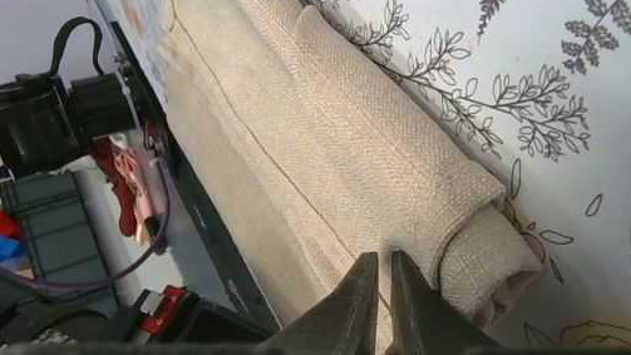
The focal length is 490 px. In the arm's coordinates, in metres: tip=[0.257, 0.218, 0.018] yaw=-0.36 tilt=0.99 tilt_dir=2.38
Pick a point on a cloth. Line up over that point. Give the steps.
Cloth: pixel (323, 168)
Where the gripper would land: (384, 263)
Error right in the image ≈ -0.038 m
Error up in the image ≈ 0.016 m
Image right, in the arm's axes = (cos(yaw), sin(yaw)) = (cos(-0.36), sin(-0.36)) = (0.936, -0.352)
Image up, in the arm's axes = (-sin(yaw), cos(yaw)) = (0.352, 0.936)
Move = error right * image right + error up * image up = -0.038 * (0.936, -0.352) + 0.016 * (0.352, 0.936) = (-0.030, 0.028) m
Target = tip + move = (0.257, 0.218) + (-0.030, 0.028) = (0.227, 0.246) m
Distance to move = sqrt((-0.030)^2 + 0.028^2) = 0.041 m
Already lined up (within 0.02 m)? 0.041 >= 0.02, so no
